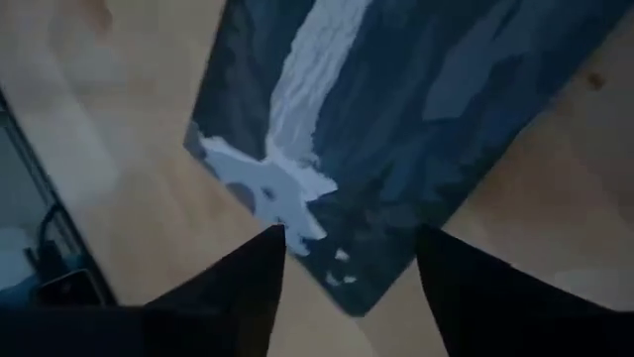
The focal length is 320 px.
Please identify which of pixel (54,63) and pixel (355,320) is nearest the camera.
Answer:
pixel (355,320)
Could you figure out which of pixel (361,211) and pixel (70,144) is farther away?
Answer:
pixel (70,144)
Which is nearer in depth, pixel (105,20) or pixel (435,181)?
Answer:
pixel (435,181)
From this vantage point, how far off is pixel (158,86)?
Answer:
22.1 cm
